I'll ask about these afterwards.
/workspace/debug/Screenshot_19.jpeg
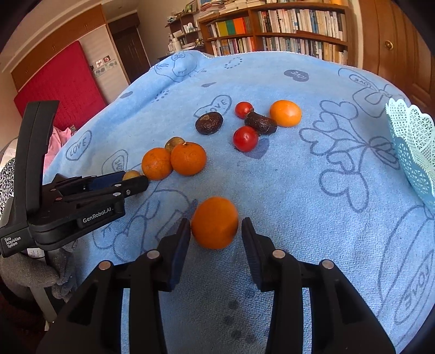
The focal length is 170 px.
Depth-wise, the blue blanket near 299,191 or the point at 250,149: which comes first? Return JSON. {"estimate": "blue blanket near 299,191"}
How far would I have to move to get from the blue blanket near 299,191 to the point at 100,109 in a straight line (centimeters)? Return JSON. {"estimate_cm": 345}
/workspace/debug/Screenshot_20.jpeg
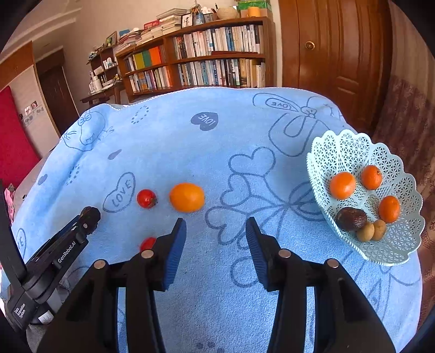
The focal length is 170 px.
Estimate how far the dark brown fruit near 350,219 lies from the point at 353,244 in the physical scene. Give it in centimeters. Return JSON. {"estimate_cm": 5}
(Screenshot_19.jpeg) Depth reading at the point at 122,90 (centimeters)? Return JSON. {"estimate_cm": 274}
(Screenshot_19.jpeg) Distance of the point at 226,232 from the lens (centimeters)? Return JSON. {"estimate_cm": 10}
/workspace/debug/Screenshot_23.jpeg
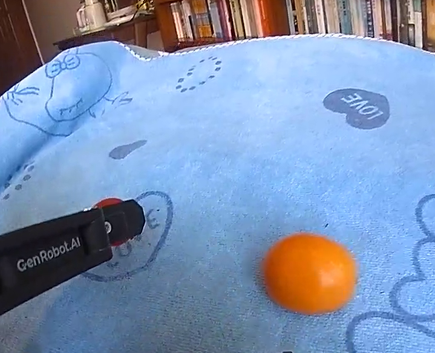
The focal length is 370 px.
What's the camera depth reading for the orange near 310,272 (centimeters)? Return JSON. {"estimate_cm": 15}
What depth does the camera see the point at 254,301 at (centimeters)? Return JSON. {"estimate_cm": 17}
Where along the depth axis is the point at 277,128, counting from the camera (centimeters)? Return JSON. {"estimate_cm": 31}
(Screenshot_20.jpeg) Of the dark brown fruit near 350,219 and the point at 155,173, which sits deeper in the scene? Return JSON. {"estimate": "point at 155,173"}
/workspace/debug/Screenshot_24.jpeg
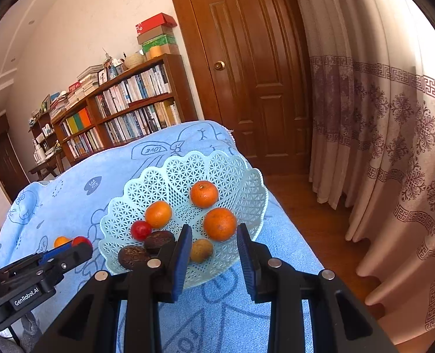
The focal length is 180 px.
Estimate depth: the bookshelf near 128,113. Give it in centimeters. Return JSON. {"estimate_cm": 120}
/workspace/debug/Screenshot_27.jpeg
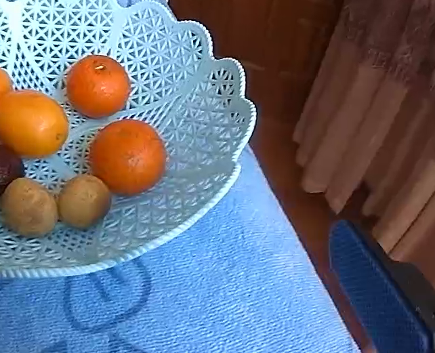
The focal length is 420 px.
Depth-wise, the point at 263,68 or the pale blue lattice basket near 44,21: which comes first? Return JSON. {"estimate": "pale blue lattice basket near 44,21"}
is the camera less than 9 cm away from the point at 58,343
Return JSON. {"estimate": false}
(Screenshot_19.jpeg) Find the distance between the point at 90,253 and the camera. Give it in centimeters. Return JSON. {"estimate_cm": 14}
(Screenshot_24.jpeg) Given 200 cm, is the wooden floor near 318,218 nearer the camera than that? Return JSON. {"estimate": true}
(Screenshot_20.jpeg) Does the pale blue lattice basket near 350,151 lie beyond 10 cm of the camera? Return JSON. {"estimate": true}
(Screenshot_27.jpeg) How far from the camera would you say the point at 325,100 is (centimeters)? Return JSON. {"estimate_cm": 116}
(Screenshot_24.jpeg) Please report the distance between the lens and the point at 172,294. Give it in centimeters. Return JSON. {"estimate_cm": 6}
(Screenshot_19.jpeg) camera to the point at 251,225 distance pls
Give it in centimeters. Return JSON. {"estimate_cm": 10}
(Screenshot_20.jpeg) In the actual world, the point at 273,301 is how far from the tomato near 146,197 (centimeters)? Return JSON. {"estimate_cm": 19}
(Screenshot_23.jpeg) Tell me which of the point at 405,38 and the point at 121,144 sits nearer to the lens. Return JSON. {"estimate": "point at 121,144"}
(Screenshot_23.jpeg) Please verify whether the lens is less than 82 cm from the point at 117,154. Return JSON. {"estimate": true}
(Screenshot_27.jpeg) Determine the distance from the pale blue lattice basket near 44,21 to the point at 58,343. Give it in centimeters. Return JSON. {"estimate_cm": 21}
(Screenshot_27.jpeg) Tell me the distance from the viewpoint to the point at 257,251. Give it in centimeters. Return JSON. {"estimate_cm": 21}
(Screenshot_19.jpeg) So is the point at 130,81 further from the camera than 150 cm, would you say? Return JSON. {"estimate": true}
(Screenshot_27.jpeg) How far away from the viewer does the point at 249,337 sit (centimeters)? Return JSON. {"estimate_cm": 18}
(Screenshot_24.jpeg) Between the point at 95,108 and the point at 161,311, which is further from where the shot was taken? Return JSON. {"estimate": "point at 95,108"}
